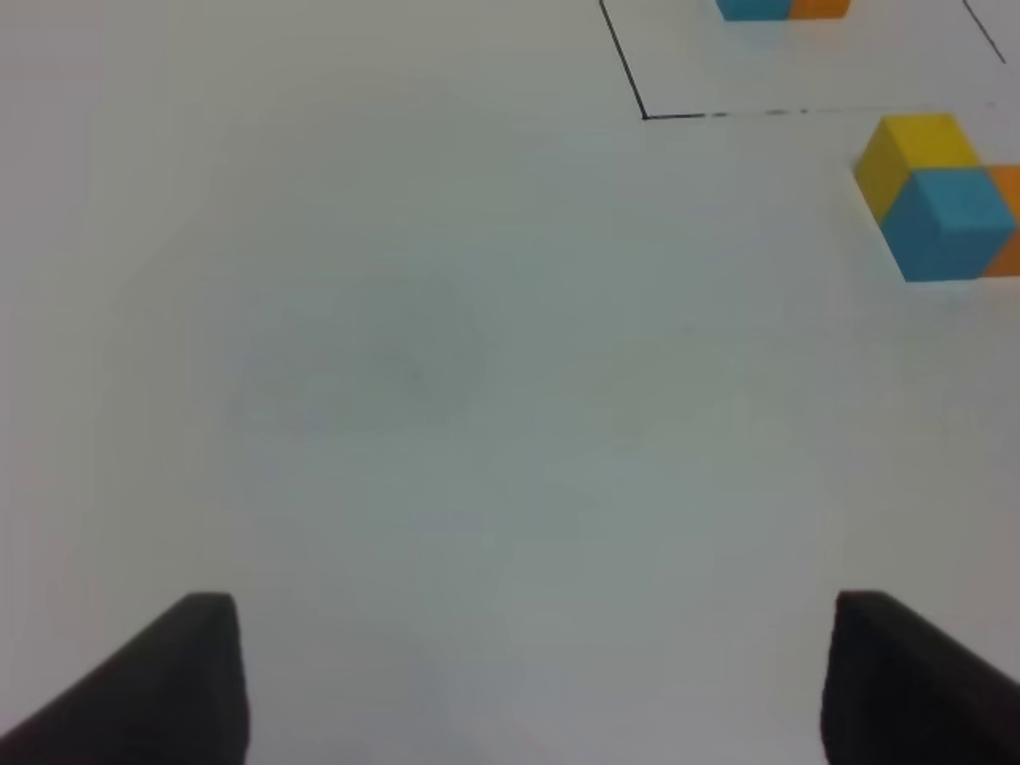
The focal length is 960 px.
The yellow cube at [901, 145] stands 4 cm high.
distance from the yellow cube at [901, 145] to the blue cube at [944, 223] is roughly 5 cm
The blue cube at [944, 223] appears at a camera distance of 45 cm.
